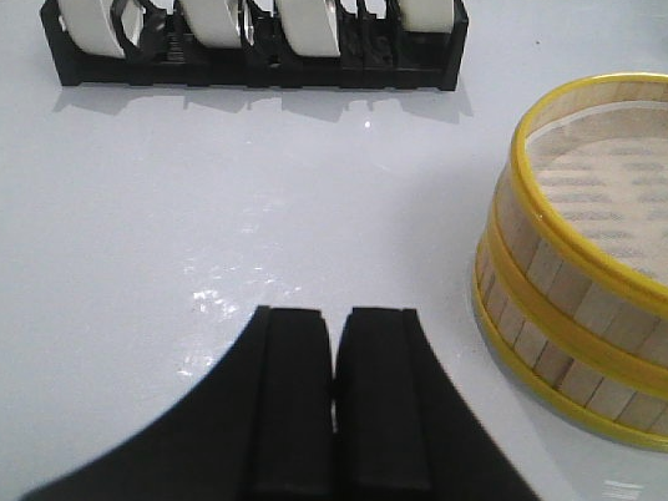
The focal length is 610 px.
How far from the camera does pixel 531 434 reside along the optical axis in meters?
0.384

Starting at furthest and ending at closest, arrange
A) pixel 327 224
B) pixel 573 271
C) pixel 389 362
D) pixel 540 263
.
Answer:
1. pixel 327 224
2. pixel 540 263
3. pixel 573 271
4. pixel 389 362

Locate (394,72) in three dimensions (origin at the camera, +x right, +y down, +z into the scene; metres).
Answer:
(0.061, -0.180, 0.612)

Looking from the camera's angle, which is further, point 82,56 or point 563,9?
point 563,9

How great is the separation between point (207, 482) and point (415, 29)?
59.1cm

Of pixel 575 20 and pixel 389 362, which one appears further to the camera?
pixel 575 20

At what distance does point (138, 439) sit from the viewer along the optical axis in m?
0.076

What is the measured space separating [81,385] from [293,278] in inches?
6.17

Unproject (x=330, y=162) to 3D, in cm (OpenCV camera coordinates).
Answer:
(-0.3, -7.9, 54.6)

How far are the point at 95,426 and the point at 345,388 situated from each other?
0.325 meters

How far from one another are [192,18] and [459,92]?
27.6 cm

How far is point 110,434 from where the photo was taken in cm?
37.3

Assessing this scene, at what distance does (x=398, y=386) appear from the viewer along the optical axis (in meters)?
0.093

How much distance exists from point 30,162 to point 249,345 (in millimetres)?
502

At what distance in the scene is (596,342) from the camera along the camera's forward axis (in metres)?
0.339

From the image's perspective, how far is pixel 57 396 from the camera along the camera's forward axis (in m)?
0.387

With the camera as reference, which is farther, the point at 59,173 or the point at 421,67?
the point at 421,67

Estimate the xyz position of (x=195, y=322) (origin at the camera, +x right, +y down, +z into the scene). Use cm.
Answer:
(-9.6, 4.9, 42.6)

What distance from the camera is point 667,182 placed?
0.412 m

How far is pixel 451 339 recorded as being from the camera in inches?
16.80

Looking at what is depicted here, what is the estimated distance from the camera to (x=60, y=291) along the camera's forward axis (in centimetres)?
43.9

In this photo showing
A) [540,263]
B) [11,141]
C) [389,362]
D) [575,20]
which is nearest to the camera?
[389,362]

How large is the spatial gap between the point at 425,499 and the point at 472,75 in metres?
0.632
